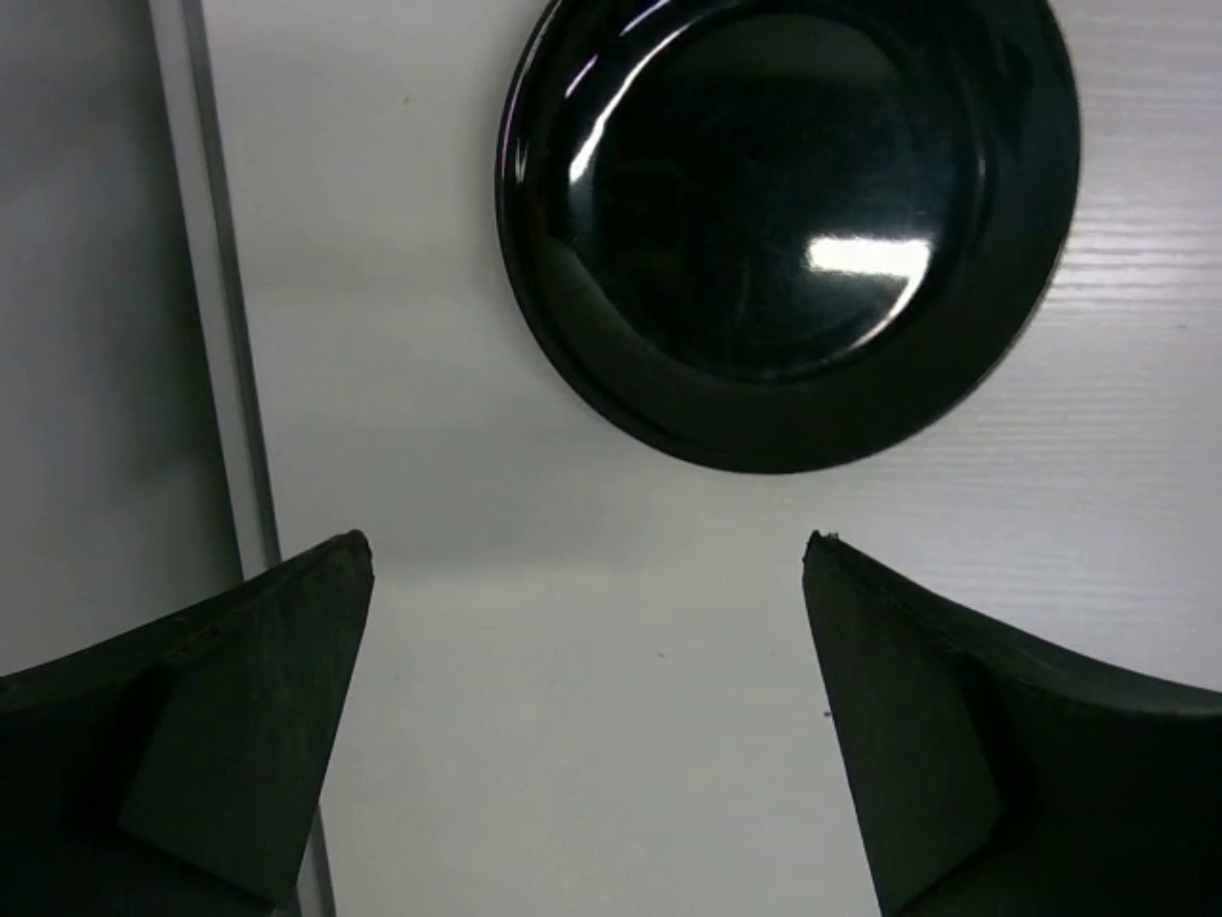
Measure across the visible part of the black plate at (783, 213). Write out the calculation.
Actual size ≈ 14.9 cm
Edges: (501, 236), (1066, 236)
Size in the image = 1066 - 501 = 565 px
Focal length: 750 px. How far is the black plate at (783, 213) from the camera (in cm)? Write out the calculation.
Depth = focal length * actual size / size in the image = 750 * 14.9 / 565 = 19.8 cm
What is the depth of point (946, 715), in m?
0.09
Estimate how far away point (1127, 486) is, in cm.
23.3
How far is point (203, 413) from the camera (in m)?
0.24
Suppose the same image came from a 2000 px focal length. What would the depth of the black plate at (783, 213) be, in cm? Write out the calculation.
Depth = focal length * actual size / size in the image = 2000 * 14.9 / 565 = 52.7 cm
